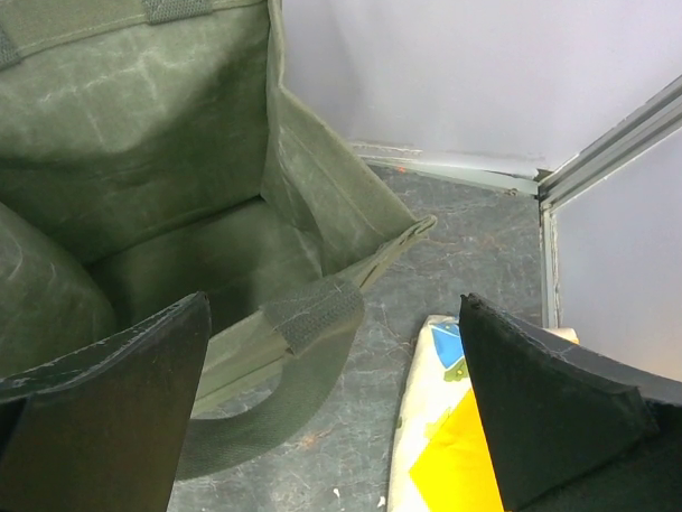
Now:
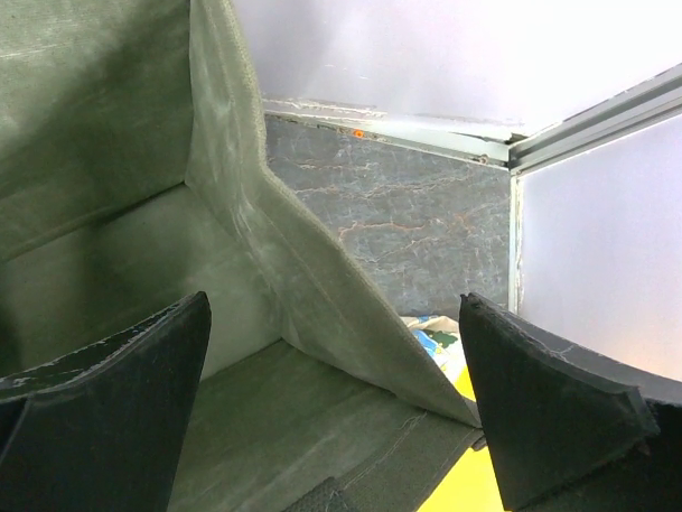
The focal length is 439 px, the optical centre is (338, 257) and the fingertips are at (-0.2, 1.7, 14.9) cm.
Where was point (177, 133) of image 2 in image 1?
[257, 149]
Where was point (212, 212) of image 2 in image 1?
[280, 220]
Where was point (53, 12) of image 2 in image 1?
[196, 40]
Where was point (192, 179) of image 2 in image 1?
[265, 187]
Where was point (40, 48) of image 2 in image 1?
[187, 61]
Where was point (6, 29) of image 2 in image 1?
[172, 51]
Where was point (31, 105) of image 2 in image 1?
[175, 100]
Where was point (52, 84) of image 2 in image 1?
[188, 85]
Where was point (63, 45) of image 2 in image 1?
[198, 60]
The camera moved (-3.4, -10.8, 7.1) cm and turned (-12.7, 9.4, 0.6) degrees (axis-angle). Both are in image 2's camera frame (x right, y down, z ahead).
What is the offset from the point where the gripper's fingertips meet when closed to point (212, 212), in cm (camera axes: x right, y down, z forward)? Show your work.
In image 1: (280, 220)
Lens distortion: small
With the camera's turn undone = (280, 220) rotated by (12.7, -9.4, -0.6) degrees = (199, 116)
Shift in y = 116 - 212 = -96 px
Pixels from centre = 116 - 257 = -141 px
Depth = (focal length × move down - pixels from centre × move ahead) / shift = (439 × (-10.8) - (-141) × 7.1) / (-96) = (-4741.2 - (-1001.1)) / (-96) = -3740.1 / (-96) = 39.0 cm
Right of the camera = (x - centre x) × depth / focal length = (212 - 338) × 39.0 / 439 = -11.2 cm
Down from the camera = (y - centre y) × depth / focal length = (212 - 257) × 39.0 / 439 = -4.0 cm
Offset = (right, down, depth) - fingertips = (-11.2, -4.0, 39.0) - (-0.2, 1.7, 14.9) = (-11.0, -5.7, 24.1) cm
Between the fingers? no
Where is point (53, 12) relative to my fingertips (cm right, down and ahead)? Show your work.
In image 1: (196, 40)
Lens distortion: small
With the camera's turn undone = (196, 40) rotated by (12.7, -9.4, -0.6) degrees = (76, -121)
Shift in y = -121 - 12 = -133 px
Pixels from centre = -121 - 257 = -378 px
Depth = (focal length × move down - pixels from centre × move ahead) / shift = (439 × (-10.8) - (-378) × 7.1) / (-133) = (-4741.2 - (-2683.8)) / (-133) = -2057.4 / (-133) = 15.5 cm
Right of the camera ≈ -10.2 cm
Down from the camera ≈ -8.8 cm
Offset = (right, down, depth) - fingertips = (-10.2, -8.8, 15.5) - (-0.2, 1.7, 14.9) = (-10.0, -10.5, 0.6) cm
Between the fingers? no
